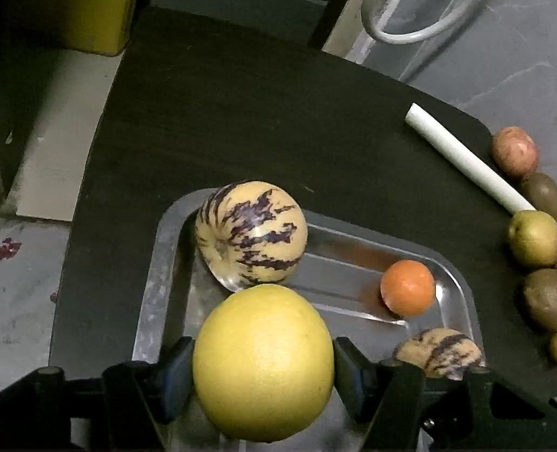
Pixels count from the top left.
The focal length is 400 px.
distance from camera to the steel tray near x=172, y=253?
18.3 cm
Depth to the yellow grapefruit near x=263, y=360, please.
11.5 cm
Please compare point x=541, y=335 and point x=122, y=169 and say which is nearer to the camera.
Point x=122, y=169
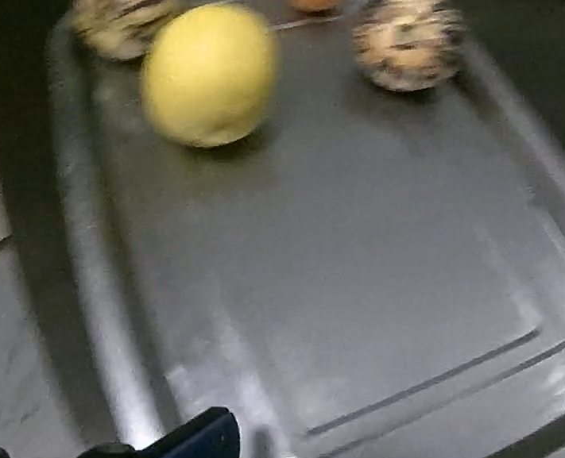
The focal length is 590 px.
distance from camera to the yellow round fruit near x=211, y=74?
22.0 cm
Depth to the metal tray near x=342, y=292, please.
22.1 cm
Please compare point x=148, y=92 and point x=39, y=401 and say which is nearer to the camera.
Point x=148, y=92
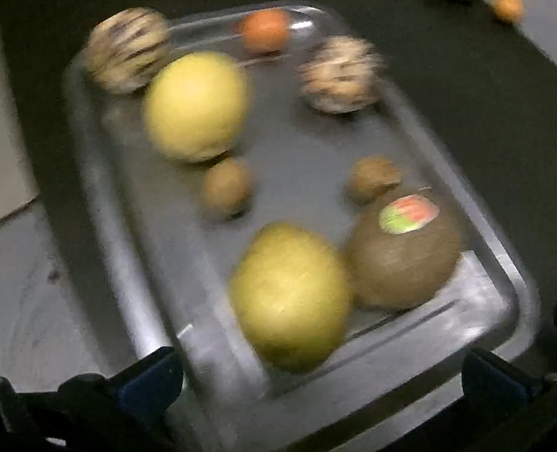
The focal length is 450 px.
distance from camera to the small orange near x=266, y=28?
28.7 cm
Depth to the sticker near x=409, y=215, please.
19.6 cm
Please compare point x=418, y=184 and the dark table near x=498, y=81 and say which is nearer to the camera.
Point x=418, y=184
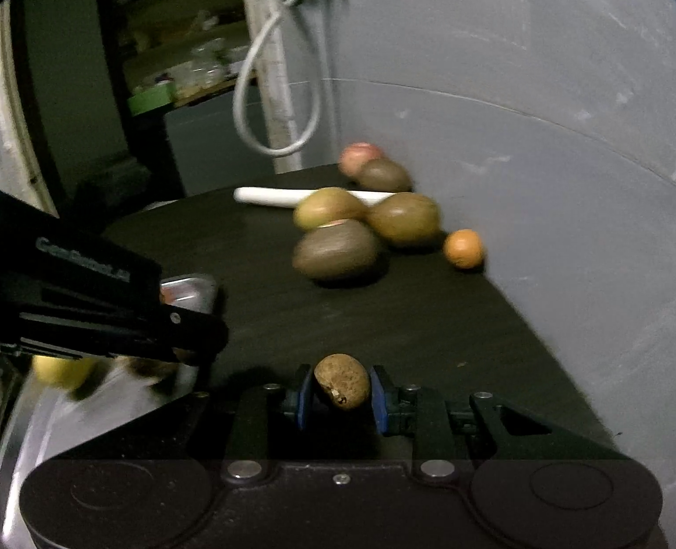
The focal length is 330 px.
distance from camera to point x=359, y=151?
42.2 cm
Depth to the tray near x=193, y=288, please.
28.2 cm
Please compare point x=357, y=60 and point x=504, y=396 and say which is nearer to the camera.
Point x=504, y=396
